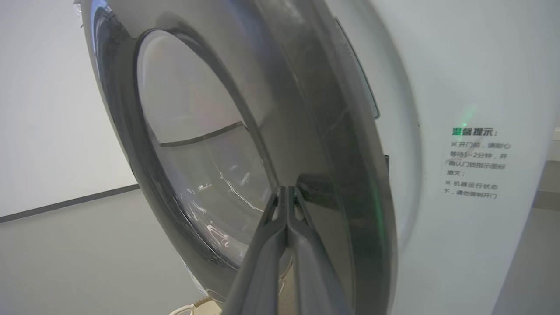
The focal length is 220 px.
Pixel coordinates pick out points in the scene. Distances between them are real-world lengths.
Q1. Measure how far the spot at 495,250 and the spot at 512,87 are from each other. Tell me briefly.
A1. Around 0.089 metres, point to point.

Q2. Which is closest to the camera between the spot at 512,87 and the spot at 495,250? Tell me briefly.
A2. The spot at 512,87, by the look of it.

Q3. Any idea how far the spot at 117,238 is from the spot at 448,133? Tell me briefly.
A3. ~1.158 metres

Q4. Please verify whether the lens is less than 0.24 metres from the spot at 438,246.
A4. Yes.

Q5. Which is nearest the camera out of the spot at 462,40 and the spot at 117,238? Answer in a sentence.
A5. The spot at 462,40 is closer.

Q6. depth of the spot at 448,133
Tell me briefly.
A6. Looks like 0.107 metres.

